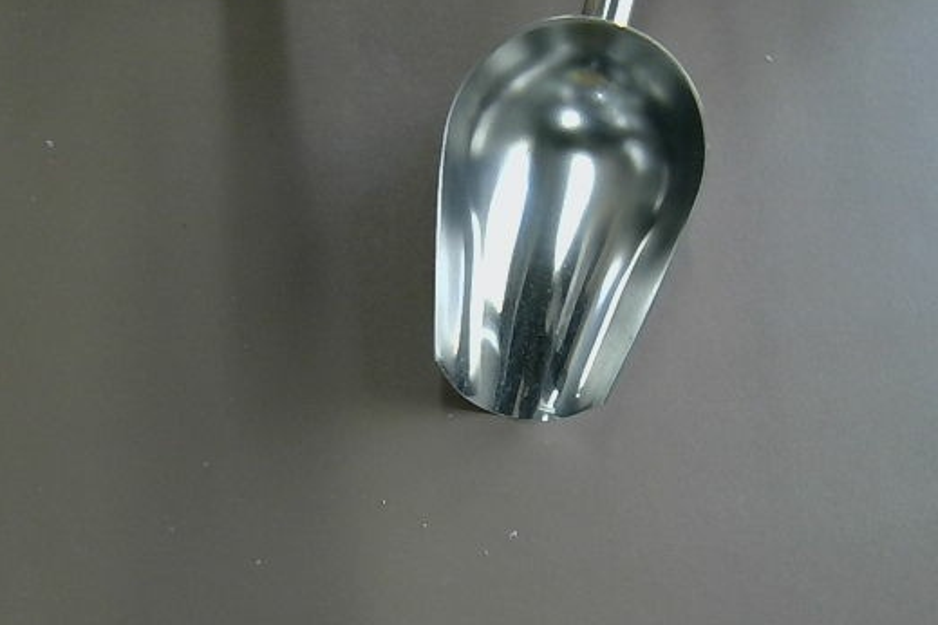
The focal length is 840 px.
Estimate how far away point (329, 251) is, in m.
0.34
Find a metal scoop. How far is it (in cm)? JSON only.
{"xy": [573, 141], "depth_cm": 32.4}
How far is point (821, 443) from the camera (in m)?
0.34
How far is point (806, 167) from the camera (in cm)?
35.2
